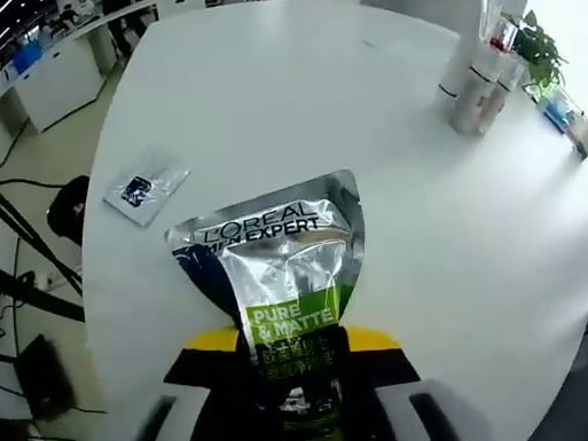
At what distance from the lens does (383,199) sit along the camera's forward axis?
0.555ft

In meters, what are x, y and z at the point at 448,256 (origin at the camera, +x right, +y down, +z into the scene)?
(0.113, 0.026, 0.150)

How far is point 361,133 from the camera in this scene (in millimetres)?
206

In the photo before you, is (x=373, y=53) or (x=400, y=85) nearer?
(x=400, y=85)

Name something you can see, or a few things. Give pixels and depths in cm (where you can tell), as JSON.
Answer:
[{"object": "round white table", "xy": [289, 99], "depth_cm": 22.6}, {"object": "small dark sachet", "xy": [142, 187], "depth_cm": 16.0}, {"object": "potted plant", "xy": [540, 42]}]

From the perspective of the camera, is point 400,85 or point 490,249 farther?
point 400,85

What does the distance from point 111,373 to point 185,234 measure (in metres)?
0.104

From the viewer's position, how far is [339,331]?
0.100 metres

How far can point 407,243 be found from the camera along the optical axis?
0.153 m

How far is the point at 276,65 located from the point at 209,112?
0.128 metres

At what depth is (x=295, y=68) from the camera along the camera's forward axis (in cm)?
26.6

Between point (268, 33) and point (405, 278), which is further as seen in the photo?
point (268, 33)

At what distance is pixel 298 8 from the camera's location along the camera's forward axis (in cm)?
51.4

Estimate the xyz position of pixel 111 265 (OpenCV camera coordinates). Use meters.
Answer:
(-0.122, 0.031, 0.127)

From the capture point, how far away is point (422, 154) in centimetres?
20.1

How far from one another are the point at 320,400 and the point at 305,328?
35mm

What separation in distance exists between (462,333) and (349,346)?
10.1 cm

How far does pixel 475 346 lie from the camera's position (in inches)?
4.56
